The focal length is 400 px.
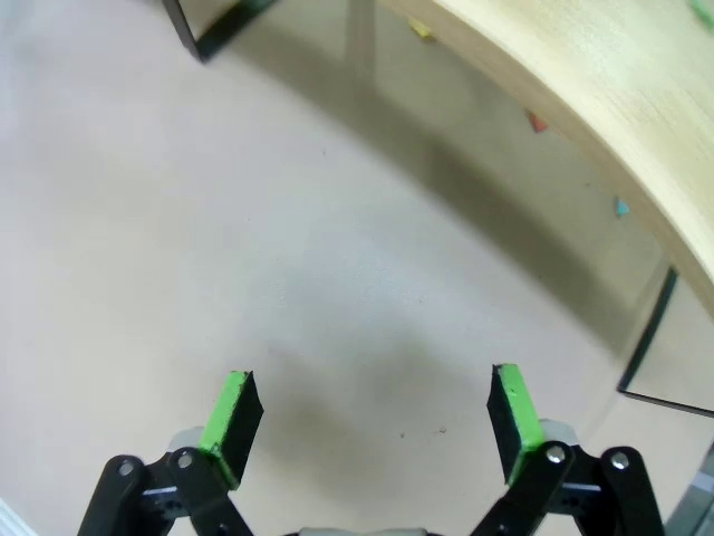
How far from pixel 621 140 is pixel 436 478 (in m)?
0.227

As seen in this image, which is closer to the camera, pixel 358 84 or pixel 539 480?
pixel 539 480

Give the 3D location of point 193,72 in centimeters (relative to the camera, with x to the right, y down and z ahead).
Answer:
(-11.5, -14.2, 24.3)

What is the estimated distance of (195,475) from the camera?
0.084 metres

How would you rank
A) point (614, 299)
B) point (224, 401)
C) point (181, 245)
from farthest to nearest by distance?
point (614, 299) > point (181, 245) > point (224, 401)

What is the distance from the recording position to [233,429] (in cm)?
11.1

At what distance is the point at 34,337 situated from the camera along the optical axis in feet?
0.730

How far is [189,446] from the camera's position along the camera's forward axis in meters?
0.096

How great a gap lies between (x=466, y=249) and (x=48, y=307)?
29.0 cm

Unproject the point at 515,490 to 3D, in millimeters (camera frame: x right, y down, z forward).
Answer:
(36, 48, 77)

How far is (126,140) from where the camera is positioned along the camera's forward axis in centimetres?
23.7

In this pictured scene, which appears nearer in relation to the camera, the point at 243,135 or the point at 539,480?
the point at 539,480

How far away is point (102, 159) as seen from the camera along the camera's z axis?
234mm

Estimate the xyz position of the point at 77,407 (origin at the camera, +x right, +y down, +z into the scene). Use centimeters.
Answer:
(-19.4, 9.2, 22.3)

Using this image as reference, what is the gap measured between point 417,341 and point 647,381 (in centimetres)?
19.8

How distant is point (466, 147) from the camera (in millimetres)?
254

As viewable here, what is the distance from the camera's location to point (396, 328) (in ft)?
0.798

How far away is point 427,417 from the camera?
24.1 cm

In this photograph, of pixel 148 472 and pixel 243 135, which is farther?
pixel 243 135

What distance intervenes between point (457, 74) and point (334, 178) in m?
0.119

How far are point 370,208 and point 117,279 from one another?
171 millimetres

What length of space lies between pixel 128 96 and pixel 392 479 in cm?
31.9

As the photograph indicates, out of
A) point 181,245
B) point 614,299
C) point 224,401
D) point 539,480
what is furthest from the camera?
point 614,299
